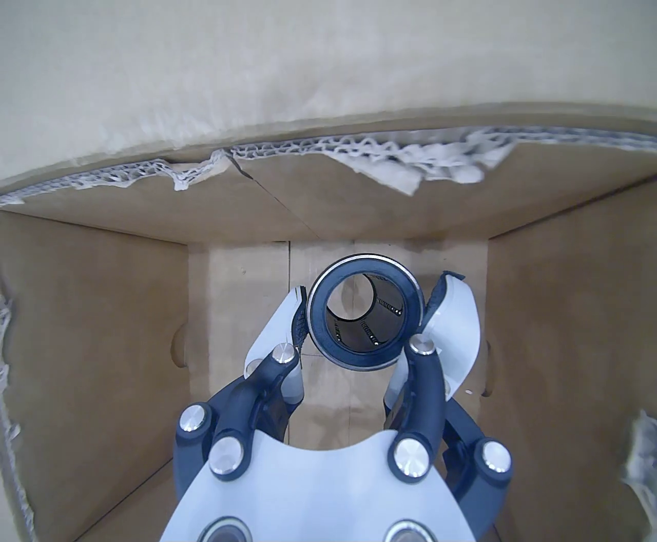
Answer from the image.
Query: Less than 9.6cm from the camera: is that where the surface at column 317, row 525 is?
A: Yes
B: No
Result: A
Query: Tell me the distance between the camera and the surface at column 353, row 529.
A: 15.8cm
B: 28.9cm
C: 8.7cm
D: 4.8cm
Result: D
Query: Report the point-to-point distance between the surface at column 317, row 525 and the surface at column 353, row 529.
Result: 0.7cm.
